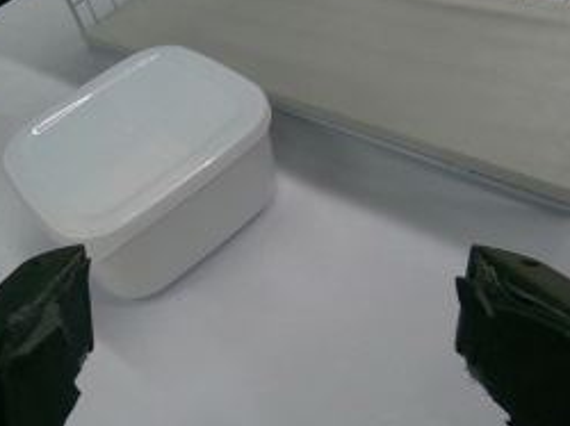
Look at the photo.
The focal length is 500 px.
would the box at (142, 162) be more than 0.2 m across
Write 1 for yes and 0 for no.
0
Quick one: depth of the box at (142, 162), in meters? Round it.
Around 0.23 m.
